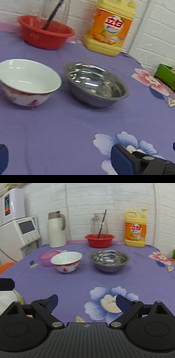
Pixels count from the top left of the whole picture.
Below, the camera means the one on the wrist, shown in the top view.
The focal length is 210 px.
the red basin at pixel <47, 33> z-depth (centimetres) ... 56.0
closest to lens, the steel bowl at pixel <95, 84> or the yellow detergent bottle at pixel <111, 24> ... steel bowl
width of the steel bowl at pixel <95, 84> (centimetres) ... 12.4
